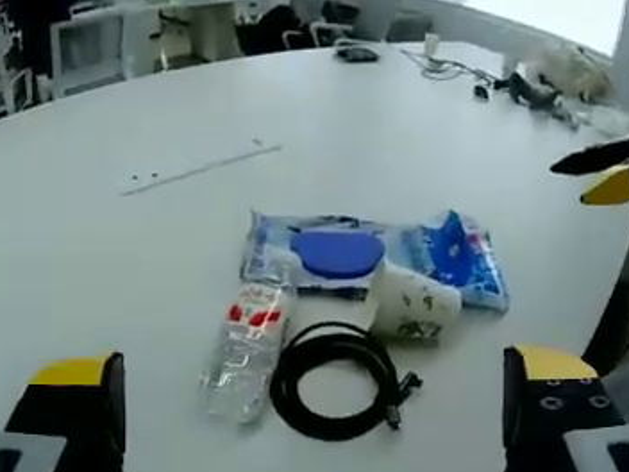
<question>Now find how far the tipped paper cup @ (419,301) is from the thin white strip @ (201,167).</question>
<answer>I get 16.4 inches.</answer>
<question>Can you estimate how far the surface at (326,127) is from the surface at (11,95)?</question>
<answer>The distance is about 86.3 inches.</answer>
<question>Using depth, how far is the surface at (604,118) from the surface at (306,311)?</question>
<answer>Somewhere around 49.5 inches.</answer>
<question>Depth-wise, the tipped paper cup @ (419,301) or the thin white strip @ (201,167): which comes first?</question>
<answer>the tipped paper cup</answer>
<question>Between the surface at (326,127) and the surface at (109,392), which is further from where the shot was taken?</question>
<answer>My answer is the surface at (326,127).</answer>
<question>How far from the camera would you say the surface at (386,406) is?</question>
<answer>Estimated at 11.5 inches.</answer>
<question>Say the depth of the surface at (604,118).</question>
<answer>38.4 inches, roughly.</answer>
